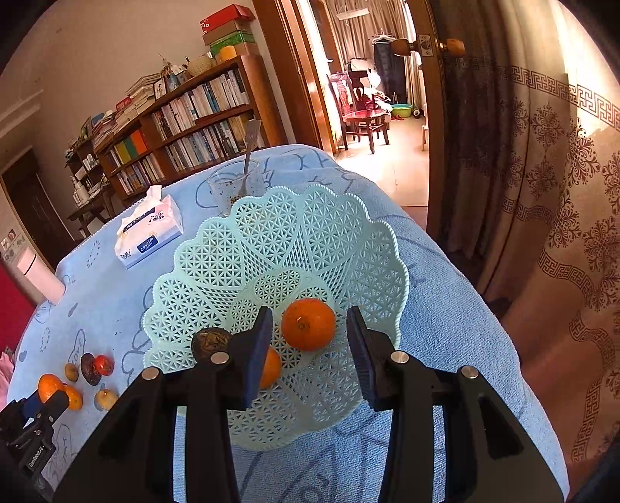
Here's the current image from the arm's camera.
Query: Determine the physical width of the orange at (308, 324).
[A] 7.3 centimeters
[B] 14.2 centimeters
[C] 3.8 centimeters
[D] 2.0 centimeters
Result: C
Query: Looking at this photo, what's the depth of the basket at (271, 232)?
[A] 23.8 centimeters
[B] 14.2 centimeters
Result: A
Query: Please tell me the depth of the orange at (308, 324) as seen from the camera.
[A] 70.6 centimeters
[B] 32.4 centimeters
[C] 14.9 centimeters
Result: C
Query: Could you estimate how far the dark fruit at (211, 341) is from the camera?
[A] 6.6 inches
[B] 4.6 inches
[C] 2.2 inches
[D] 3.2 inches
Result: A
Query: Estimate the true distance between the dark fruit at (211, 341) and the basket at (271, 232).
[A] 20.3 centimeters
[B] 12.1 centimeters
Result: B
